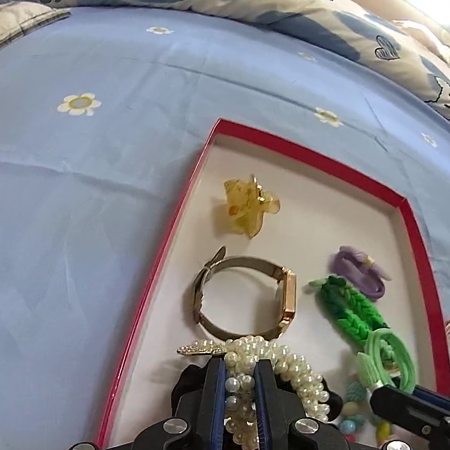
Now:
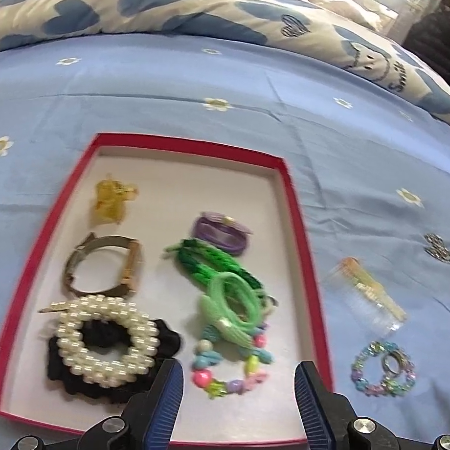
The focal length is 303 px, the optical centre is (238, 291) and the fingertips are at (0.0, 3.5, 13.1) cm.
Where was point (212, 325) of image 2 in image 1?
[362, 385]
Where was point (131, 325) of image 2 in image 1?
[302, 384]
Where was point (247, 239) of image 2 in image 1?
[384, 285]
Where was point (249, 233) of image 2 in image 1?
[386, 279]
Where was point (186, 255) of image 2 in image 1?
[333, 295]
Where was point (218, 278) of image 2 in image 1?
[376, 334]
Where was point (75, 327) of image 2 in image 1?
[250, 383]
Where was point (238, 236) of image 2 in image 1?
[375, 280]
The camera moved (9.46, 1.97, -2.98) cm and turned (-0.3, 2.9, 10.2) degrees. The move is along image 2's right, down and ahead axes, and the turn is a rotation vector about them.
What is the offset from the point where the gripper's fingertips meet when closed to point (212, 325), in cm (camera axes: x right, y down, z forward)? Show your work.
Same point in image 1: (362, 385)
Lens distortion: too large to triangulate
Depth by eye ≈ 20.4 cm
Right of the camera = (x - centre x) × depth / focal length = (212 - 238) × 20.4 / 303 = -1.8 cm
Down from the camera = (y - centre y) × depth / focal length = (325 - 291) × 20.4 / 303 = 2.3 cm
Offset = (right, down, depth) - fingertips = (-1.8, 2.3, 20.4) - (0.0, 3.5, 13.1) = (-1.8, -1.2, 7.3) cm
Between the fingers? no
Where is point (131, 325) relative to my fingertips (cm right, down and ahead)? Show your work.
Same point in image 1: (302, 384)
Lens distortion: small
Without the rotation = (302, 384) rotated by (0.3, -2.9, -10.2) degrees = (301, 370)
Shift in x = 301 - 131 = 170 px
Pixels from centre = 301 - 238 = 63 px
Depth = (focal length × move right - pixels from centre × move ahead) / shift = (303 × 9.46 - 63 × (-2.98)) / 170 = (2866.38 - (-187.74)) / 170 = 3054.12 / 170 = 18.0 cm
Right of the camera ≈ -6.7 cm
Down from the camera ≈ 2.1 cm
Offset = (right, down, depth) - fingertips = (-6.7, 2.1, 18.0) - (0.0, 3.5, 13.1) = (-6.7, -1.4, 4.9) cm
Between the fingers? no
